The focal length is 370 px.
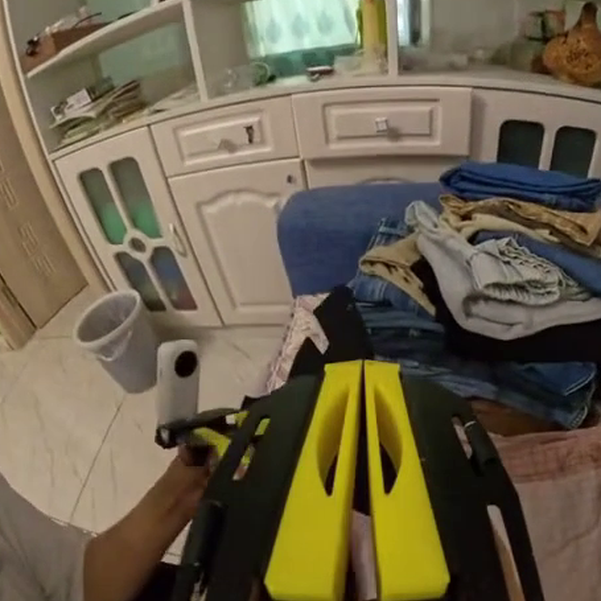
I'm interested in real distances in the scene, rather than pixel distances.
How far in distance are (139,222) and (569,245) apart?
4.321ft

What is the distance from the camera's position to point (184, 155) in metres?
1.107

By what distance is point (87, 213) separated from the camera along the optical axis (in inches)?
51.92

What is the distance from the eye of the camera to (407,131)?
92.7 cm

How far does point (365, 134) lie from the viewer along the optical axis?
3.156 ft

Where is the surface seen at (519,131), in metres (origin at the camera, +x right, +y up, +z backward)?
(0.572, 0.499, -0.869)

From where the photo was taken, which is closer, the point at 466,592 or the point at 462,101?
the point at 466,592

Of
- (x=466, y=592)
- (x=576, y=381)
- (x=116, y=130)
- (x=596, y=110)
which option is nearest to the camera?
(x=466, y=592)

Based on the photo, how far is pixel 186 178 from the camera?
1.155m

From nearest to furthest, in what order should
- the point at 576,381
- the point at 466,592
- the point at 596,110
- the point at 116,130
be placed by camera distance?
the point at 466,592
the point at 576,381
the point at 596,110
the point at 116,130

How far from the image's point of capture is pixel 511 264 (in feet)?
1.342

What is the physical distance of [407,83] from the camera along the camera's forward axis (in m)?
0.860

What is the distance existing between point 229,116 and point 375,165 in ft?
1.428

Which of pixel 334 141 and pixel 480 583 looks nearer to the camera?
pixel 480 583

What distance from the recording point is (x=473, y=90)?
2.736 ft

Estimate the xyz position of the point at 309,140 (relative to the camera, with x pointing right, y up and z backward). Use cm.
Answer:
(1.1, 44.5, -100.9)

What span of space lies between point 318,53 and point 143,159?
0.670 meters

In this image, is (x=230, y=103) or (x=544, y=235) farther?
(x=230, y=103)

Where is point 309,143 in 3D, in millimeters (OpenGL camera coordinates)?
(12, 439, -1013)

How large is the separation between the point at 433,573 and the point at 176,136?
122.8cm

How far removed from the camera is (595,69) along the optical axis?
0.764 m

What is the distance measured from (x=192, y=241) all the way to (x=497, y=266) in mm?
1098

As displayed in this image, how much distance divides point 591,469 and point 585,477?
1.6 centimetres
